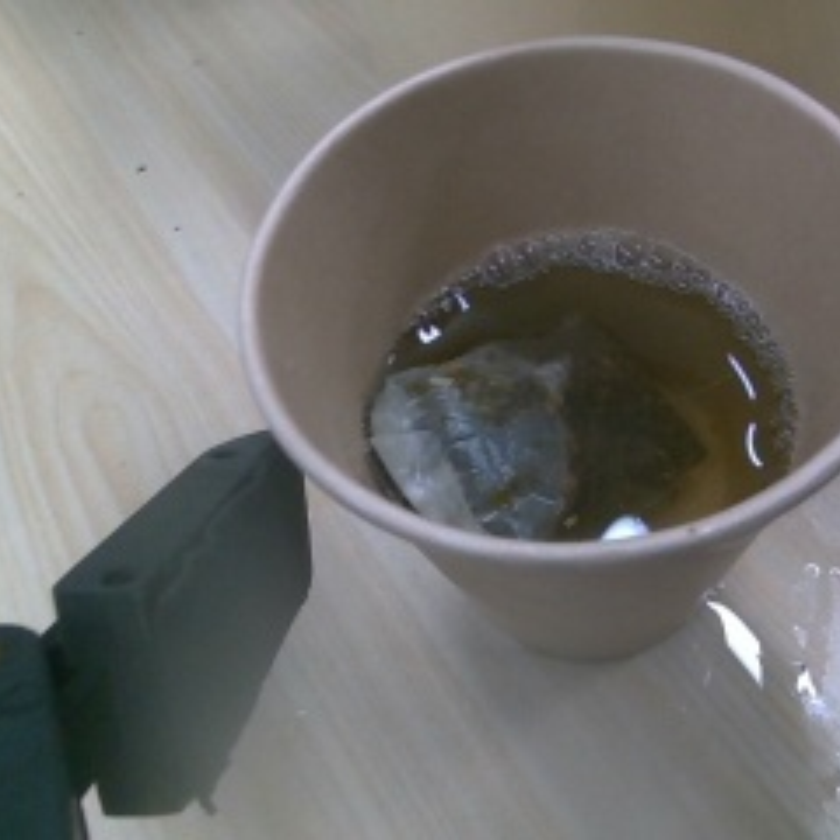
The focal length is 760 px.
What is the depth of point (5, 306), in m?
0.203
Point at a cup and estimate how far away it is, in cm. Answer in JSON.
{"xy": [572, 131], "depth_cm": 11.1}
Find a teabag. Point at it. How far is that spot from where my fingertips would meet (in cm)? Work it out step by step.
Where the fingertips would meet: pixel (590, 463), depth: about 11.2 cm
Teabag: pixel (533, 446), depth: about 10.9 cm
Forward = object depth - fingertip depth = 10.9 - 11.2 = -0.3 cm
Right of the fingertips: about -0.8 cm
Down from the fingertips: about -0.3 cm
Straight-line distance = sqrt(forward^2 + right^2 + down^2) = sqrt((-0.3)^2 + (-0.8)^2 + (-0.3)^2) = 0.9 cm
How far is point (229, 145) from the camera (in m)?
0.228
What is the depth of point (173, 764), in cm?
6.6
